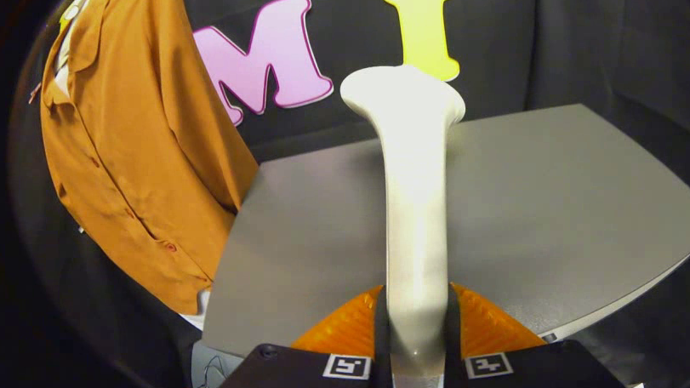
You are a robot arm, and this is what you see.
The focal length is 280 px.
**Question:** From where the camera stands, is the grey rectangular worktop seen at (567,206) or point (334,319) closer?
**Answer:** point (334,319)

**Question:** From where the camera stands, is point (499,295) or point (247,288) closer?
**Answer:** point (499,295)

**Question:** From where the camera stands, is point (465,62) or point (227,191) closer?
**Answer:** point (227,191)

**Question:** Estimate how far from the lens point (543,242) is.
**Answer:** ~18.1 cm

